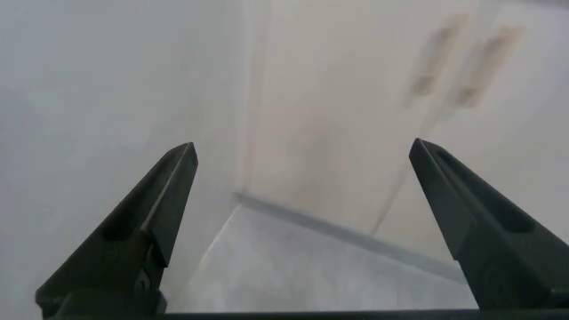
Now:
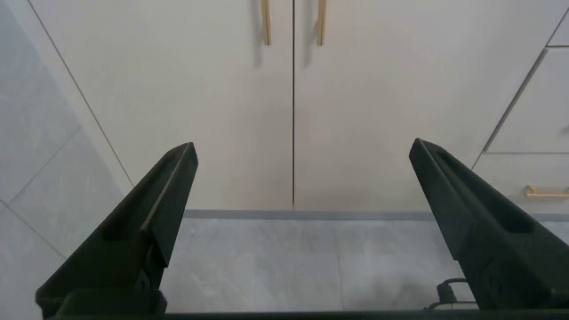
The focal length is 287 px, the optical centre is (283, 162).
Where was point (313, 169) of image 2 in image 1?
[404, 205]
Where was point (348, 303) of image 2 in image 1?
out of view
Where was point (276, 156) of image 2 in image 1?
[379, 184]
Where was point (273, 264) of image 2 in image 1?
[335, 277]
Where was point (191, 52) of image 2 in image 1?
[356, 85]
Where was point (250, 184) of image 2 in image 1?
[343, 200]
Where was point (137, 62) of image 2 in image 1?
[310, 80]
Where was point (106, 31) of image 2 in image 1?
[301, 53]
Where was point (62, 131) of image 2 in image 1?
[230, 111]
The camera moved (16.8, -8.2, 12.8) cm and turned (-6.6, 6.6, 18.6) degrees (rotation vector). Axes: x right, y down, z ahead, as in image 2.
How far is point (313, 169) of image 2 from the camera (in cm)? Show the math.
Match in image 1: (404, 205)
Lens distortion: small
Corrected for the turn = (404, 205) rotated by (6.6, -6.6, -18.6) degrees = (369, 137)
Parallax in x = 369 - 313 = 56 px
Pixels from centre = 369 - 283 = 86 px
Depth = (focal length * move right - pixels from centre * move ahead) / parallax = (287 * 16.8 - 86 * 12.8) / 56 = (4821.6 - 1100.8) / 56 = 3720.8 / 56 = 66.4 cm
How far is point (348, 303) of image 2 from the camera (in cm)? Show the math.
Match in image 1: out of view, so can't triangulate
Depth: about 69.1 cm
